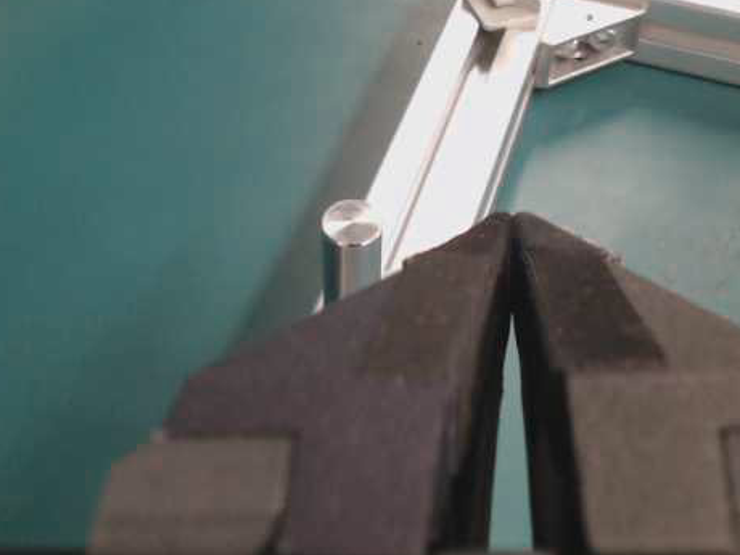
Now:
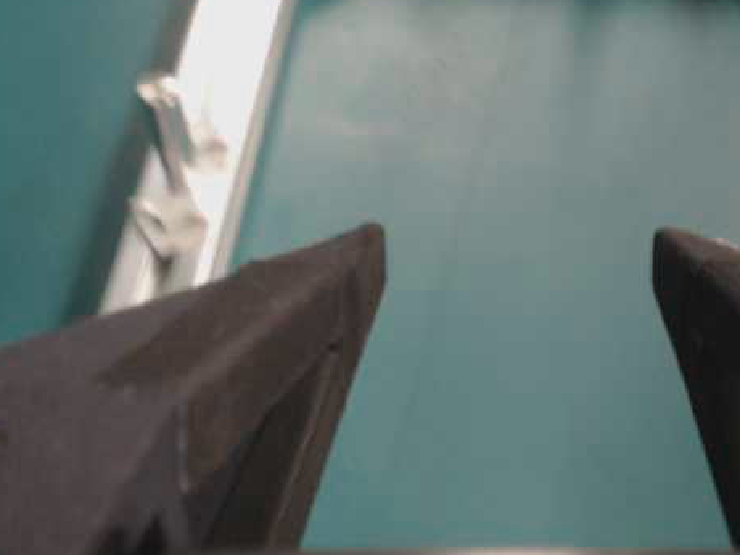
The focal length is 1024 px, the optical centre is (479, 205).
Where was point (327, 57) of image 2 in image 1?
[558, 205]
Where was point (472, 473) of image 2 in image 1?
out of view
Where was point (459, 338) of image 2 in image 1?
out of view
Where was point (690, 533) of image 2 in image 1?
out of view
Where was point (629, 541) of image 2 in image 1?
out of view
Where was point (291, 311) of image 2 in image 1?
on the gripper
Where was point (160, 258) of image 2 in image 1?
hidden
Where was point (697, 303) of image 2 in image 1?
on the gripper
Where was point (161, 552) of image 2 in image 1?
on the gripper
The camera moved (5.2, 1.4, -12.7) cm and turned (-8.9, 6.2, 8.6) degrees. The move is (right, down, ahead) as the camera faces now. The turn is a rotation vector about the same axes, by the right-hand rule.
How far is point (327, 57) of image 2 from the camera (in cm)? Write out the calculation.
In image 1: (558, 205)
Lens distortion: small
Corrected for the turn = (558, 205) rotated by (8.9, -6.2, -8.6) degrees = (435, 42)
Disparity in x = 435 − 327 = 108 px
Pixels from centre = 435 − 479 = -44 px
Depth = (focal length × move right − pixels from centre × move ahead) ÷ disparity = (1024 × 5.2 − (-44) × (-12.7)) ÷ 108 = (5324.8 − 558.8) ÷ 108 = 4766 ÷ 108 = 44.1 cm
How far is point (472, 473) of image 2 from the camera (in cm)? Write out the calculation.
In image 1: out of view, so can't triangulate
Estimated depth ≈ 34.6 cm
